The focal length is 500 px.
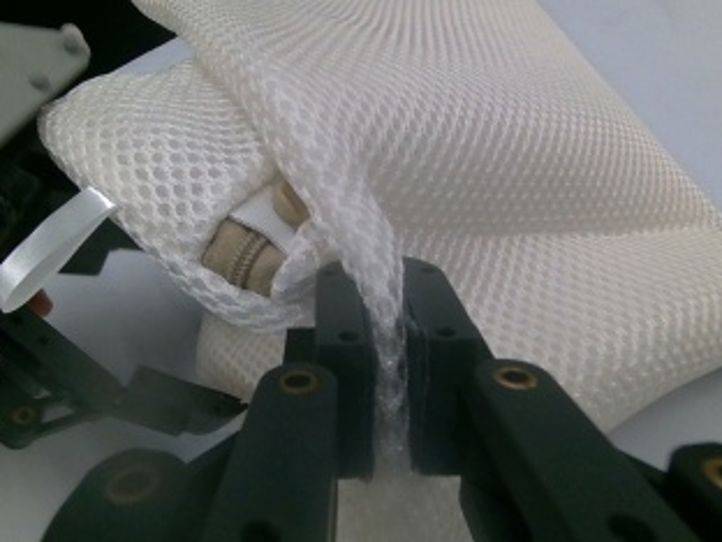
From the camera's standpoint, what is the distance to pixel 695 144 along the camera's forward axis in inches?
9.64

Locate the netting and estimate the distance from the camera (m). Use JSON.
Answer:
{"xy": [487, 142], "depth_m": 0.154}

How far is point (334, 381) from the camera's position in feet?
0.23

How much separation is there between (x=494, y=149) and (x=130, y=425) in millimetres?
184

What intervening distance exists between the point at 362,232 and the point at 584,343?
72 mm

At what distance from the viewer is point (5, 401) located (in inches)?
5.73

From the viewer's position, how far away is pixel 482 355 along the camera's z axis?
0.08m

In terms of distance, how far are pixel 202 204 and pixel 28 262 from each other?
1.69 inches

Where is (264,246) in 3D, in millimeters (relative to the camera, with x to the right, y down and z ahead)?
(-24, -6, 123)

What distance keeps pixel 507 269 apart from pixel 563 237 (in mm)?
29

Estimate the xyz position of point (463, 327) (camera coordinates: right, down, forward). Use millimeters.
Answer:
(16, 9, 81)

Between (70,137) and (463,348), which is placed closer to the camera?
(463,348)

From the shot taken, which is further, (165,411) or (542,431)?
(165,411)

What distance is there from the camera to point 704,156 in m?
0.24

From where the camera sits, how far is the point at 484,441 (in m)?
0.07

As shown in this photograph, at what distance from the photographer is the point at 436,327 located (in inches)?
3.21

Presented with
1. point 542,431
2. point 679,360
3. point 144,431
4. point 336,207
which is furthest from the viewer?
point 144,431

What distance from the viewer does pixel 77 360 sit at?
158mm
